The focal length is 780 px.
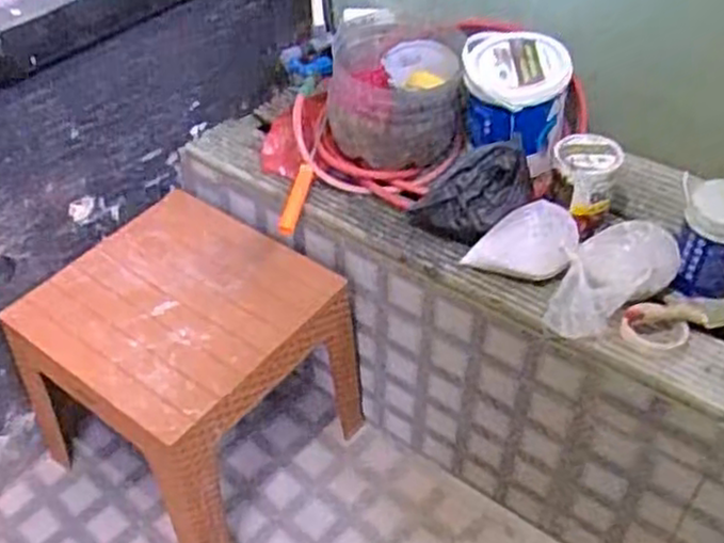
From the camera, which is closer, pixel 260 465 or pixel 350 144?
pixel 350 144

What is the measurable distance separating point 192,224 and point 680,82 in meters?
0.99

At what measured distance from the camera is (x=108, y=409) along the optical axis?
1225 mm

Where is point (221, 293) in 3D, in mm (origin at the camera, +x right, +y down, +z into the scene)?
(-246, 39, 1359)

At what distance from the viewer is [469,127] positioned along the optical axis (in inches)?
53.69

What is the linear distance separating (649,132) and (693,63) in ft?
0.49

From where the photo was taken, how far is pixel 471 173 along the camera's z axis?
1271mm

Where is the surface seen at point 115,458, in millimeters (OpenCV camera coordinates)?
(-520, 394, 1617)

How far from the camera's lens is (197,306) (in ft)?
4.41

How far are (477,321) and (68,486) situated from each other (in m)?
0.92

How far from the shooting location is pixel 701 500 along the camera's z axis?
1.20 meters

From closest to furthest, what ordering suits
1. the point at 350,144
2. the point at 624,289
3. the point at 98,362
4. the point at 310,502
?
the point at 624,289
the point at 98,362
the point at 350,144
the point at 310,502

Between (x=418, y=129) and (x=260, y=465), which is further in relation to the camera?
(x=260, y=465)

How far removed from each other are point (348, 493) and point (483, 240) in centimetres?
61.9

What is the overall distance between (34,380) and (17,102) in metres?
0.56

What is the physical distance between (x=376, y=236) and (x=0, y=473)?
2.992 feet

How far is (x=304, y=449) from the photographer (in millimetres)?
1640

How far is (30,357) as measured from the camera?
1.30 metres

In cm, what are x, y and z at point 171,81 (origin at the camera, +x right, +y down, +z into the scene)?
(-34.8, -34.6, 142.3)

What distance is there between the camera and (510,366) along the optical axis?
4.294ft

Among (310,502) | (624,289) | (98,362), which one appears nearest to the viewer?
(624,289)

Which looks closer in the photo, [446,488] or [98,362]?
[98,362]

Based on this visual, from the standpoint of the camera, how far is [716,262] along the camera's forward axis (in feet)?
3.85
